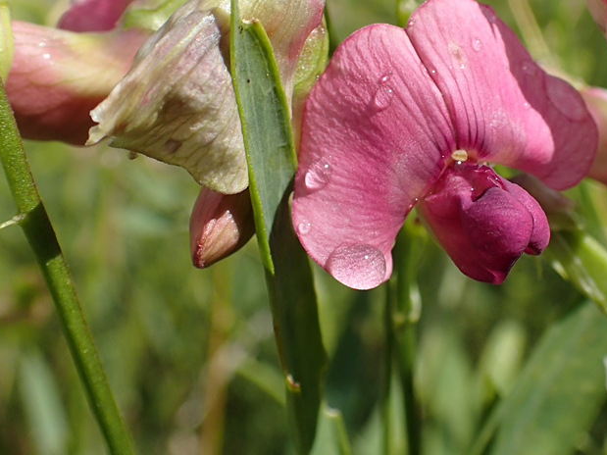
Operator: Please tell me the depth of the narrow lance-shaped leaf at <277, 226> as seen from the camera.
(1) 5 centimetres
(2) 6 centimetres
Robot: 2
Operator: Where along the depth axis is the pale pink flower at <432, 145>, counting from the camera?
(1) 4 centimetres
(2) 6 centimetres
Robot: 2
Operator: Kindly provide the distance between the narrow lance-shaped leaf at <277, 226> and the whitish wilted flower at <200, 33>. Roughly is fine.
Robot: 1 centimetre
Operator: please estimate depth for the whitish wilted flower at <200, 33>
(1) 1 centimetre
(2) 6 centimetres
(3) 3 centimetres
Robot: 2
